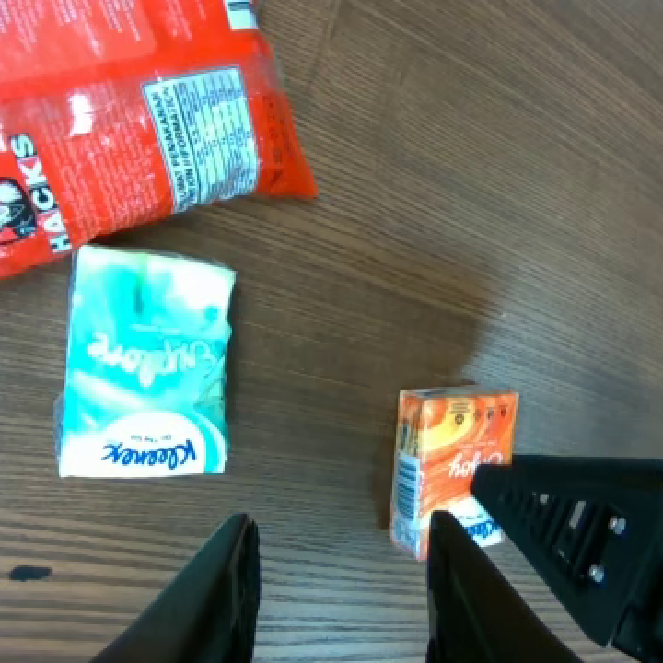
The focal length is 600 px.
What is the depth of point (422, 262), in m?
0.272
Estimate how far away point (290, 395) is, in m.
0.249
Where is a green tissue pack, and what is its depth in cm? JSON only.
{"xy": [146, 360], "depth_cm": 18.8}
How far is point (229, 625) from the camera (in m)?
0.074
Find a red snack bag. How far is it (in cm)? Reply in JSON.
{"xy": [30, 127], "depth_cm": 16.0}
